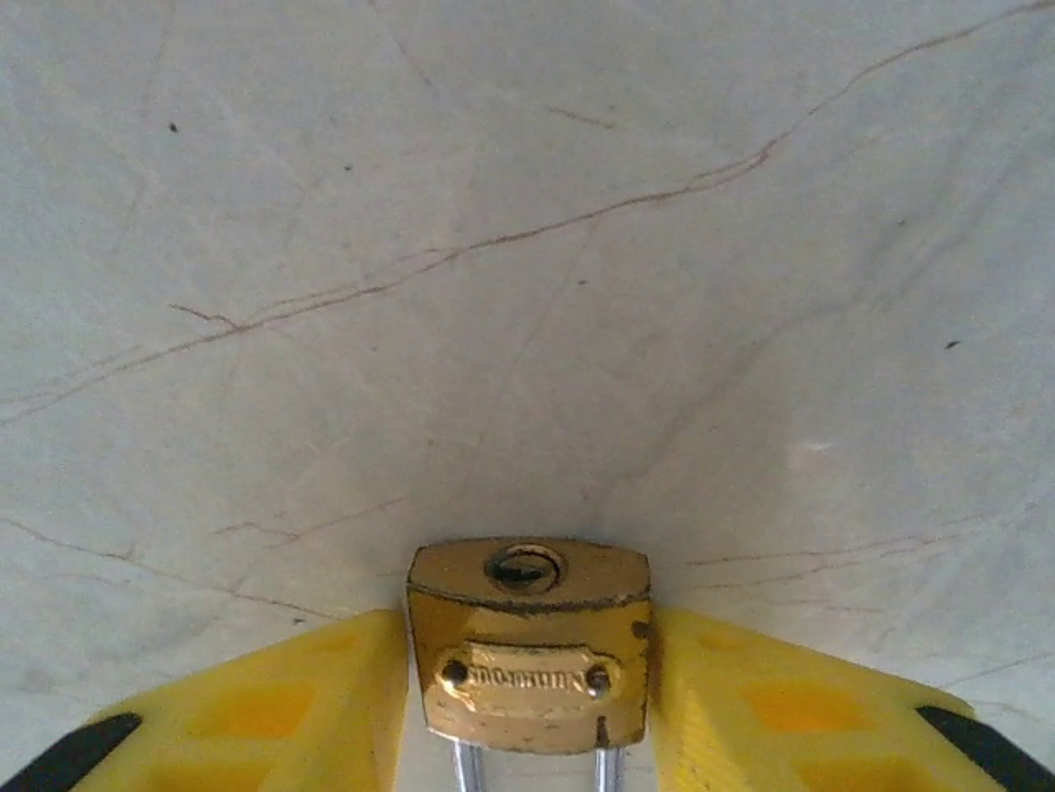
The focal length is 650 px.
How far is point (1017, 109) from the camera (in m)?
0.063
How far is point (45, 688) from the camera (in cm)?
10.0
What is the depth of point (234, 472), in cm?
8.3
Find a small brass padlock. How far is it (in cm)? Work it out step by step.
Pixel: (528, 644)
Edges: (416, 664), (651, 664)
Size in the image = 651 - 416 = 235 px
Physical size ~ 2.9 cm
Depth = focal length * physical size / size in the image = 650 * 2.9 / 235 = 8.0 cm
